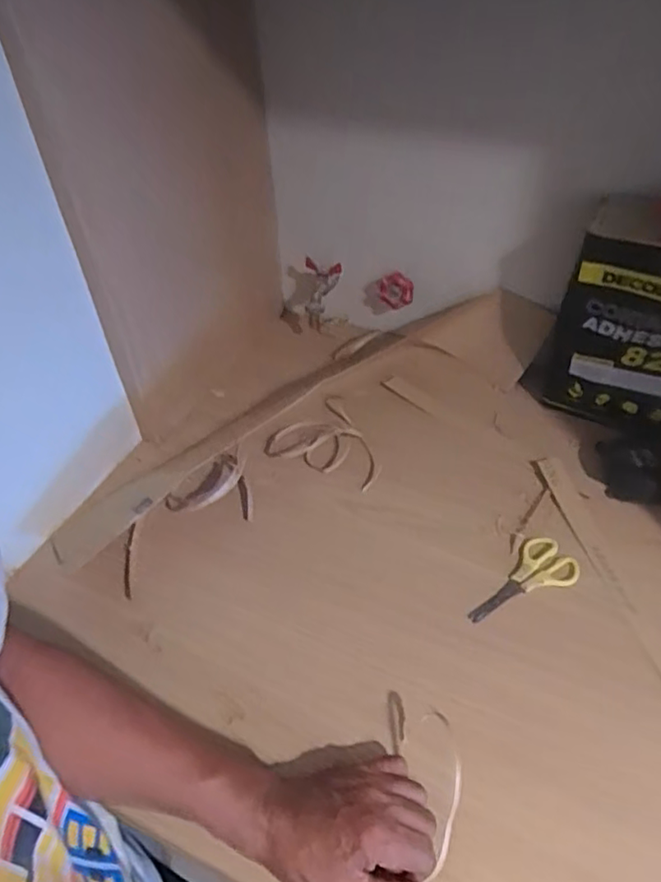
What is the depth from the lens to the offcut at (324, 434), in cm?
74.1
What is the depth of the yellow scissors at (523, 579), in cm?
60.4
